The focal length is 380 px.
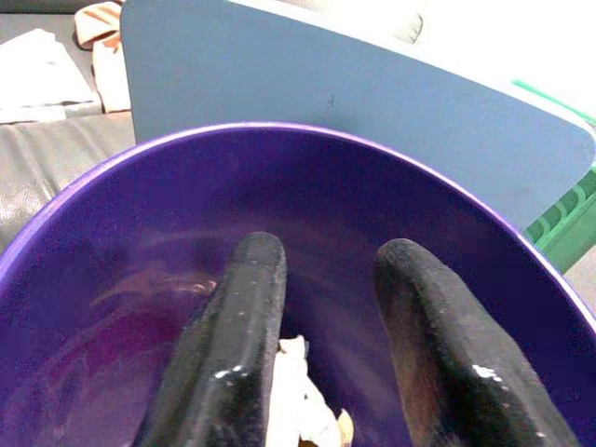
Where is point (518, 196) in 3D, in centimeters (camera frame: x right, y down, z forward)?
(18.6, -2.4, 32.3)

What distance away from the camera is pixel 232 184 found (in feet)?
0.778

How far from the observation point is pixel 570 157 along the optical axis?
11.84 inches

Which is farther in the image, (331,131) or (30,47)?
(30,47)

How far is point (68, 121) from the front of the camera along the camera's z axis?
17.43 inches

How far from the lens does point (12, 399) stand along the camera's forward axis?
12.7 cm

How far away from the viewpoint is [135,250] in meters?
0.204

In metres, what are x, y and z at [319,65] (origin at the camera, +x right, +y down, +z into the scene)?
(0.011, -0.113, 0.268)

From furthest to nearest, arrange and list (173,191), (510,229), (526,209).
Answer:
(526,209)
(510,229)
(173,191)

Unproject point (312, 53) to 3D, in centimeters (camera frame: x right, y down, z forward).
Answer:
(0.6, -12.0, 26.3)

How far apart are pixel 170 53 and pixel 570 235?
61.4 cm

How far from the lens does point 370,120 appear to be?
290 millimetres

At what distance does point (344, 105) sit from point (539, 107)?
145 mm

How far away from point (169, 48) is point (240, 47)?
0.052m

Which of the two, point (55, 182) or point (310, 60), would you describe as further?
point (55, 182)

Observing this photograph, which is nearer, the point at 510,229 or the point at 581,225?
the point at 510,229

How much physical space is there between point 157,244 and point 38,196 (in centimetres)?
21.2

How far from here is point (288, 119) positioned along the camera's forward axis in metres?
0.293

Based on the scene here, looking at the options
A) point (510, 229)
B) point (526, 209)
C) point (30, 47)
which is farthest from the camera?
point (30, 47)

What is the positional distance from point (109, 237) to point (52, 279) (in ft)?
0.125

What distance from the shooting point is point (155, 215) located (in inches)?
8.12

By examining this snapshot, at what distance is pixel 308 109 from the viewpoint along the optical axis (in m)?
0.288

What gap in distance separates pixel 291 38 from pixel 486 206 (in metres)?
0.176
